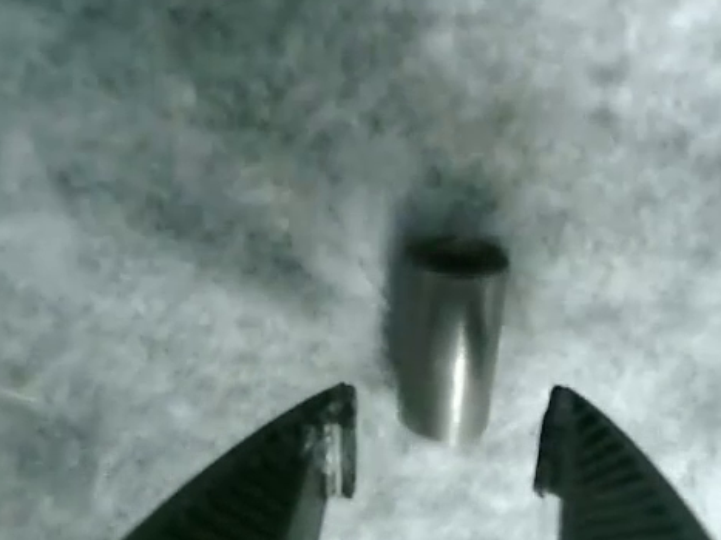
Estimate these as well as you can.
How much length does the steel sleeve have?
[A] 136mm
[B] 72mm
[C] 20mm
[D] 38mm
[D]
I need the width of the steel sleeve. Answer in millimetres.
21mm.
What is the distance between the camera and the steel sleeve?
[A] 121mm
[B] 200mm
[C] 548mm
[D] 331mm
[A]
